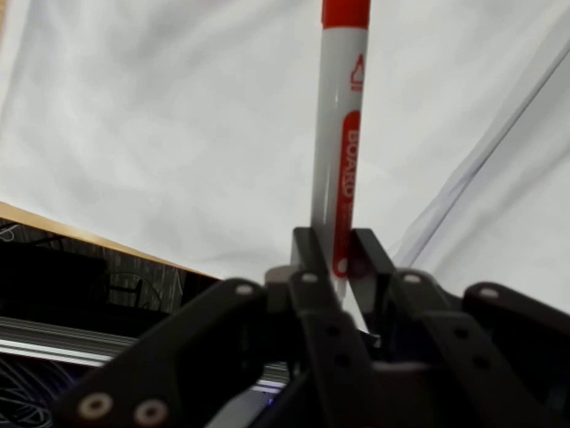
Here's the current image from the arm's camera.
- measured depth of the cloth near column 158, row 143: 11 in
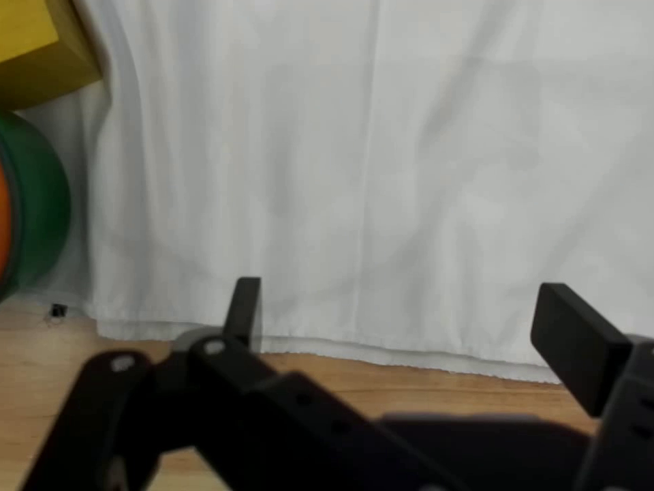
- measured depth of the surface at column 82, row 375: 4 in
